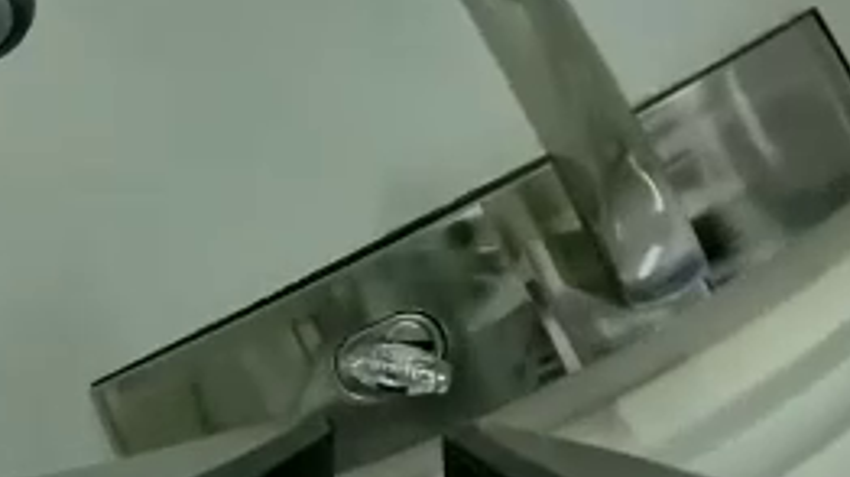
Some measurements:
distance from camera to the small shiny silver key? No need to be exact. 15 centimeters
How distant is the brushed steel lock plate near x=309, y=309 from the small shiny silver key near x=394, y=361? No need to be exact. 3 centimeters
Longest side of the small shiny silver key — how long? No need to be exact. 4 centimeters
